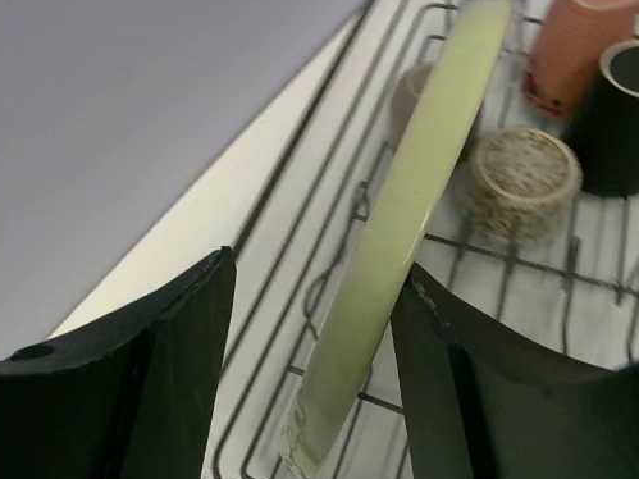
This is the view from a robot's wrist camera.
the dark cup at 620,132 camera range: 29 centimeters
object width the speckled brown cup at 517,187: 6 centimeters
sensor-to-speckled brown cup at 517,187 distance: 29 centimeters
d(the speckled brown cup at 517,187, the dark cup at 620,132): 7 centimeters
